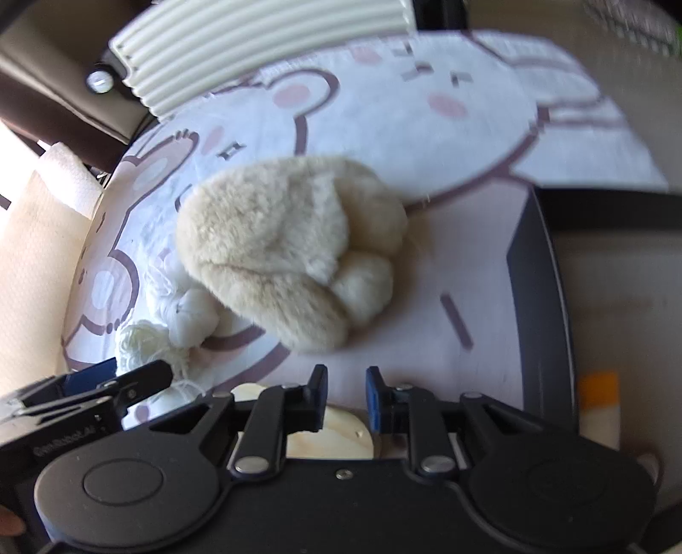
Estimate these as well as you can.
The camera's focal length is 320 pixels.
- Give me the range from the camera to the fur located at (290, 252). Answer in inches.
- around 6 in
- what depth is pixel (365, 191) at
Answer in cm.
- around 16 cm
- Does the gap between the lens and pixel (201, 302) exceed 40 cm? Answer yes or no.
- no
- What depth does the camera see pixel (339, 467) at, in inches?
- around 2 in
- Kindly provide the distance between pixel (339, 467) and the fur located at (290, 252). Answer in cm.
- around 12 cm
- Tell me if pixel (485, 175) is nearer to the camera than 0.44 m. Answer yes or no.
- yes
